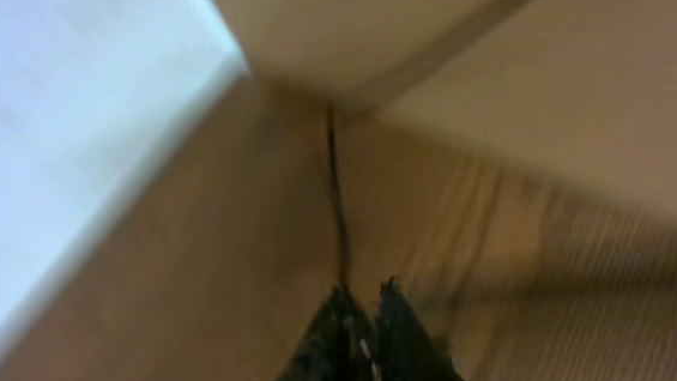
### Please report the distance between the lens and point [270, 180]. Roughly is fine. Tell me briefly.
Close to 13 inches.

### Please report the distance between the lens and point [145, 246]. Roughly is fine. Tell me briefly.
Close to 13 inches.

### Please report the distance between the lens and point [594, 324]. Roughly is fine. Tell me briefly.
Close to 9 inches.

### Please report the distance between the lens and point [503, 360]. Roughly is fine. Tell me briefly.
Close to 9 inches.

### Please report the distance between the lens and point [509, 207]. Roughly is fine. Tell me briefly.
Close to 11 inches.

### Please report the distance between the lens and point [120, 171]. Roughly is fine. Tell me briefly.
Close to 14 inches.

